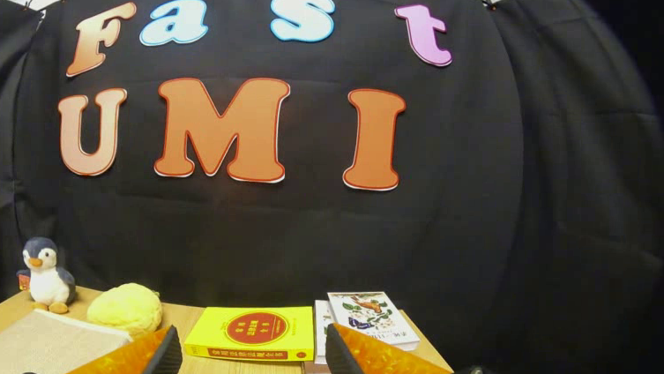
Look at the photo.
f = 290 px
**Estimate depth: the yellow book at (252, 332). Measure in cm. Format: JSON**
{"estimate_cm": 47.0}

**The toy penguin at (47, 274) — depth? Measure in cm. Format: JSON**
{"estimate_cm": 40.6}

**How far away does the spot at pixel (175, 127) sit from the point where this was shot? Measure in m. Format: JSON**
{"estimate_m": 0.677}

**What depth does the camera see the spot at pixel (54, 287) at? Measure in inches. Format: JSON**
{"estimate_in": 16.3}

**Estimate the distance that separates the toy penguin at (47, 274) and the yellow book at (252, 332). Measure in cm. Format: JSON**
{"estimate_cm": 53.9}

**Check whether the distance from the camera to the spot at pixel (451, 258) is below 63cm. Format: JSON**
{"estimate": false}

